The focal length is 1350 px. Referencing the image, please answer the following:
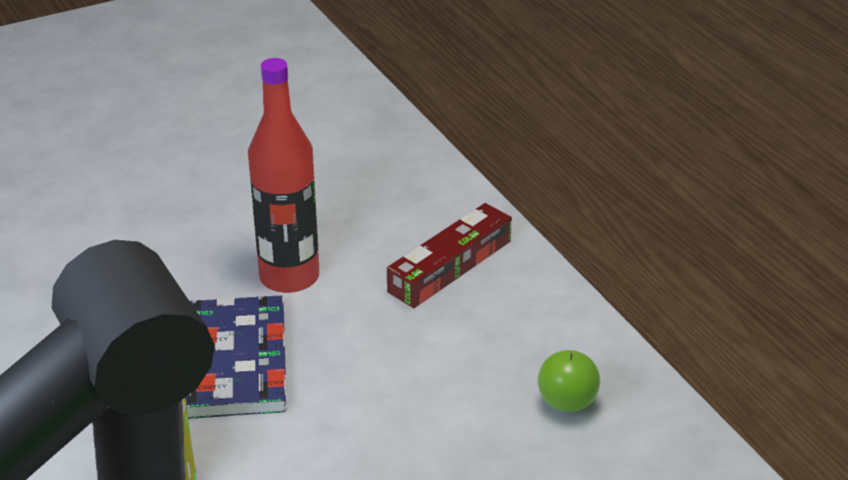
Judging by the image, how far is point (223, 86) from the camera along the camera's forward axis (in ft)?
6.701

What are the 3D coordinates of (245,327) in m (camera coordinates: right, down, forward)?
(-0.209, 0.103, 1.582)

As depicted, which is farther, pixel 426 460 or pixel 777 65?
pixel 777 65

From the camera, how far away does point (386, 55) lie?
3.756 meters

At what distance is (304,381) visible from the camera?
153.8 centimetres

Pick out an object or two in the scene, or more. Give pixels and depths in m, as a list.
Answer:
- bottle (283,190): 1.566 m
- book (242,358): 1.540 m

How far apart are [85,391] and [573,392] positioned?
0.667 m

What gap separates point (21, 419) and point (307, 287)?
0.770 m

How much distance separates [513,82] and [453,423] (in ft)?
7.409

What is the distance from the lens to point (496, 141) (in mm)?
3419

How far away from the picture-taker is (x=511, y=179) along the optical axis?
328.8cm

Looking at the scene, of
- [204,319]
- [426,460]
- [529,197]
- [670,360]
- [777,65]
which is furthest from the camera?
[777,65]

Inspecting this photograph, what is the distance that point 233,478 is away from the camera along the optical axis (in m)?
1.421

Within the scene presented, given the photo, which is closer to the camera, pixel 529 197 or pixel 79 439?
pixel 79 439

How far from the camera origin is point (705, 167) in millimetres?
3331

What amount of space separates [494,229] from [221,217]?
366 mm

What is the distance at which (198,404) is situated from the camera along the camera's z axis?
1482 mm

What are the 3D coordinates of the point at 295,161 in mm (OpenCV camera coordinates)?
(-148, -90, 1550)
